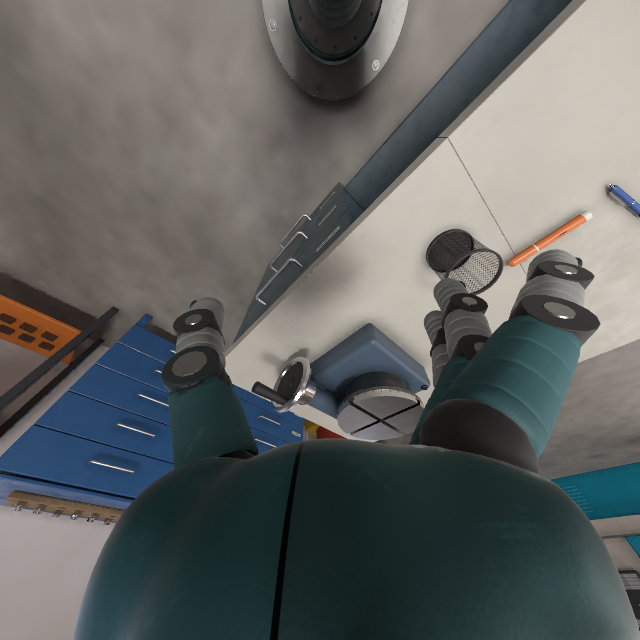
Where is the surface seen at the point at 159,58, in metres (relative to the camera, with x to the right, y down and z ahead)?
(-0.603, -0.983, 0.863)

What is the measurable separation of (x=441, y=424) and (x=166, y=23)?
142.9 centimetres

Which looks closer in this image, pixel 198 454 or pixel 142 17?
pixel 198 454

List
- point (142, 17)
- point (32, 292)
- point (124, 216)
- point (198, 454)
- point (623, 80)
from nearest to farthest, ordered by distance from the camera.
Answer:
point (198, 454), point (623, 80), point (142, 17), point (124, 216), point (32, 292)

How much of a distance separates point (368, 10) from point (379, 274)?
34.52 inches

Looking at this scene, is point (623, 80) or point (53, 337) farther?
point (53, 337)

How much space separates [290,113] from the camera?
0.951 m

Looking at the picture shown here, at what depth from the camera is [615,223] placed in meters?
0.396

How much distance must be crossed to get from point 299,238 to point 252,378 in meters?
0.581

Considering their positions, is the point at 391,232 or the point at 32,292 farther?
the point at 32,292

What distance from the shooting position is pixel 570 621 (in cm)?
2.3

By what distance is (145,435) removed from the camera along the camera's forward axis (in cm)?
123.0

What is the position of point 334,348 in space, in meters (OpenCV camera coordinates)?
(0.037, 0.073, 0.584)

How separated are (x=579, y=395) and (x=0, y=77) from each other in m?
4.213

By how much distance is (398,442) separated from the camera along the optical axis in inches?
111.37

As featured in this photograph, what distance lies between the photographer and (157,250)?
1339 mm

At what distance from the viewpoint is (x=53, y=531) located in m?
1.228

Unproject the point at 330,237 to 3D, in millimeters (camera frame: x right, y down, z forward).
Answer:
(27, -210, 583)

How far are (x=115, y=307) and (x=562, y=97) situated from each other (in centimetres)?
219.1

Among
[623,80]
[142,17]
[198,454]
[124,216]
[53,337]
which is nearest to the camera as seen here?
[198,454]

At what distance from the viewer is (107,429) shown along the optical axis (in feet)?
3.746

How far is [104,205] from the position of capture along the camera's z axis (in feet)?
3.910

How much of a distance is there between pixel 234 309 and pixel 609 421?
3.895 meters
